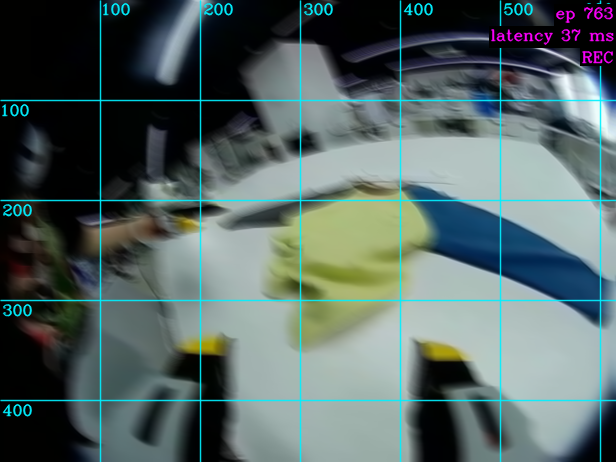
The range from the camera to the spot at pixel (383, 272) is 22.4 cm.
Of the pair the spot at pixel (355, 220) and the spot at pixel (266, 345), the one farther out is the spot at pixel (355, 220).
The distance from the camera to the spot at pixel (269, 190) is 81.2 cm.
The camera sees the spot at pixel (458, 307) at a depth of 16.4 cm.
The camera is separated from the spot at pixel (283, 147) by 306.9 cm.
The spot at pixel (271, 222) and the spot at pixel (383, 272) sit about 34.6 cm from each other.
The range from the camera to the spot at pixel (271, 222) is 49.7 cm.
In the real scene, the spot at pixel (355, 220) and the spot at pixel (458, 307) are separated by 22.7 cm, point to point.
